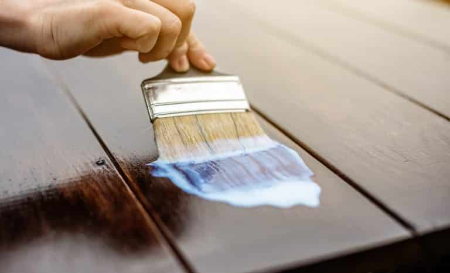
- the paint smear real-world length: 0.09m
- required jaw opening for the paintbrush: 0.07m
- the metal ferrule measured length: 0.07m
